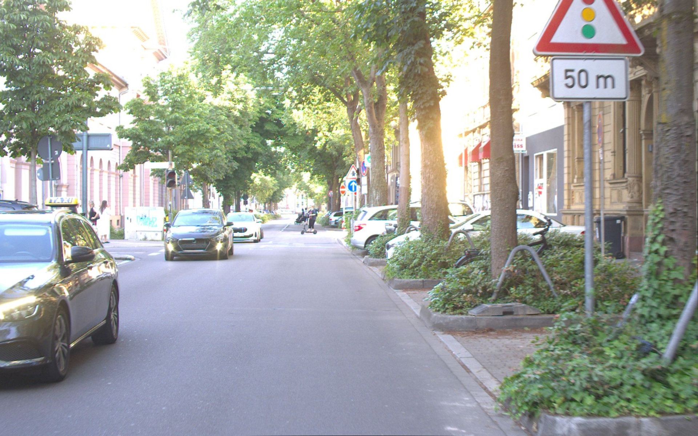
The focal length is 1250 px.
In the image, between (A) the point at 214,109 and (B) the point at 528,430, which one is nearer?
(B) the point at 528,430

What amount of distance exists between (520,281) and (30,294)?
283 inches

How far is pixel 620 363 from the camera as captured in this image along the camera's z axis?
852 centimetres

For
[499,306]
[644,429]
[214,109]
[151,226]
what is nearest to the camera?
[644,429]

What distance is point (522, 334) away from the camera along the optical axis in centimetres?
1463

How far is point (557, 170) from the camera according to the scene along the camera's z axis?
4248 centimetres

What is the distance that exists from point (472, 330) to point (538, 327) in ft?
2.56

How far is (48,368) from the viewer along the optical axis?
33.3ft

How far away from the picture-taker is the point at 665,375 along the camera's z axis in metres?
7.87

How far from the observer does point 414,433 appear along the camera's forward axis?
841 centimetres

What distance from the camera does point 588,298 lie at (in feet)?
50.9

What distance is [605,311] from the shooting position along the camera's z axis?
50.3 feet

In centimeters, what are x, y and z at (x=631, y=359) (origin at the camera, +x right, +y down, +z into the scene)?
(194, 99, 850)

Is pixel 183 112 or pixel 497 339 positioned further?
pixel 183 112

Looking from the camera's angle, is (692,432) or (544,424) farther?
(544,424)

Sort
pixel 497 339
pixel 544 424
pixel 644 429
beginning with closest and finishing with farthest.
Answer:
pixel 644 429 → pixel 544 424 → pixel 497 339

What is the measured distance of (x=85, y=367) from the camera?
1174 centimetres

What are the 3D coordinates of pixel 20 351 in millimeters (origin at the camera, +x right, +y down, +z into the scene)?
(-2620, 1104, 10020)

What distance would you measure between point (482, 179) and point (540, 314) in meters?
45.7

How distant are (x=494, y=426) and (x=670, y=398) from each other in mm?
1507

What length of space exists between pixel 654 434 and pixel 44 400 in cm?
481

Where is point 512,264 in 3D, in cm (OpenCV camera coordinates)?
(210, 65, 1584)

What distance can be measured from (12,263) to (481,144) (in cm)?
5004
